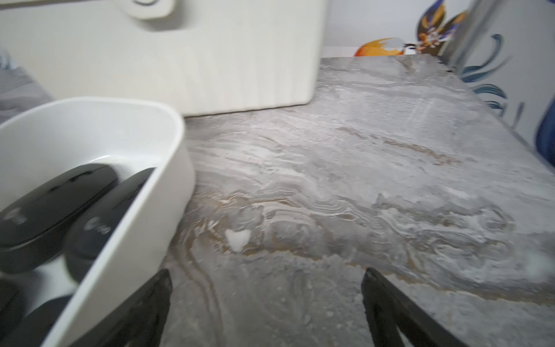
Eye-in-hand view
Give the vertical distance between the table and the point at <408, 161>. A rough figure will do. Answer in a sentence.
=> Measured up from the table, the point at <408, 161> is at 0 centimetres.
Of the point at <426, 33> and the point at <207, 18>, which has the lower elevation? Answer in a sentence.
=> The one that's lower is the point at <426, 33>.
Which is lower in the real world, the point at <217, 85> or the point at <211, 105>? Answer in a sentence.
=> The one that's lower is the point at <211, 105>.
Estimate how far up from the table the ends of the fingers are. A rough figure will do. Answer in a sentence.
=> The tool tip's height over the table is 5 centimetres.
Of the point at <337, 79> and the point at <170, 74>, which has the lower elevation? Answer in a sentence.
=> The one that's lower is the point at <337, 79>.
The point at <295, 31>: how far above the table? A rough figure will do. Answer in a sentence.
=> Relative to the table, the height of the point at <295, 31> is 9 centimetres.
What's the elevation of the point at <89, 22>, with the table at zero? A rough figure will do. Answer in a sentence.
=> Relative to the table, the height of the point at <89, 22> is 11 centimetres.
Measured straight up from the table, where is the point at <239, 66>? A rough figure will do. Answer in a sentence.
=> Relative to the table, the height of the point at <239, 66> is 6 centimetres.
